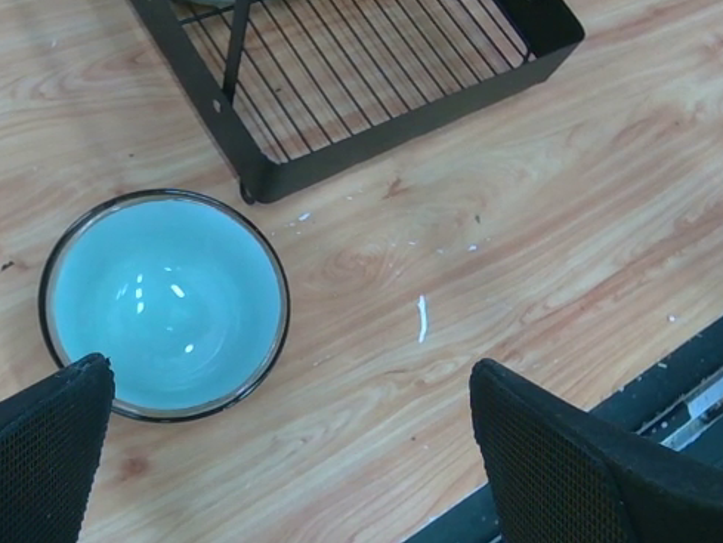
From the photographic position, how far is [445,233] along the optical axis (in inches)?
18.70

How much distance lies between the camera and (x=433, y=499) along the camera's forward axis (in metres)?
0.396

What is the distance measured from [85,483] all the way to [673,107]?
0.612 m

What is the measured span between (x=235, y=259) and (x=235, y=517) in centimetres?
14.7

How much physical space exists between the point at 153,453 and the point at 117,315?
3.29 inches

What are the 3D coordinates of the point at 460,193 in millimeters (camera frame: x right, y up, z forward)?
(73, 59, 493)

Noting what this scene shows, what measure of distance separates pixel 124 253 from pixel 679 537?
313 millimetres

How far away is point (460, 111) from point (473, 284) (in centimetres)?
13.1

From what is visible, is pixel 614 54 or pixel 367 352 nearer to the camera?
pixel 367 352

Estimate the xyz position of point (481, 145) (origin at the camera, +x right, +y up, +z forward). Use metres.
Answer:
(0.092, 0.099, 0.517)

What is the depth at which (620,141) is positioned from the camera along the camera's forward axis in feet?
1.852

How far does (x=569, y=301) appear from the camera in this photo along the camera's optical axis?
48.4 centimetres

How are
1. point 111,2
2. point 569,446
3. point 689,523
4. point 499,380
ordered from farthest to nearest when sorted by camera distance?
1. point 111,2
2. point 499,380
3. point 569,446
4. point 689,523

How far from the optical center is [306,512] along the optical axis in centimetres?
36.9

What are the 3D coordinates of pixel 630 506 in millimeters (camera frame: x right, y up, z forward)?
(33, -29, 82)

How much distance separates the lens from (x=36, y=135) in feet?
1.334

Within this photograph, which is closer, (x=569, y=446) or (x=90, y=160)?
(x=569, y=446)

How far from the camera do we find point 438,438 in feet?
1.352

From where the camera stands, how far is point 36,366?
35.2 cm

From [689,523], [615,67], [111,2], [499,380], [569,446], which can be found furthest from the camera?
[615,67]

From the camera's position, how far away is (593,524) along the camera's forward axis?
0.300 ft

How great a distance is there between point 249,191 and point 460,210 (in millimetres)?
162
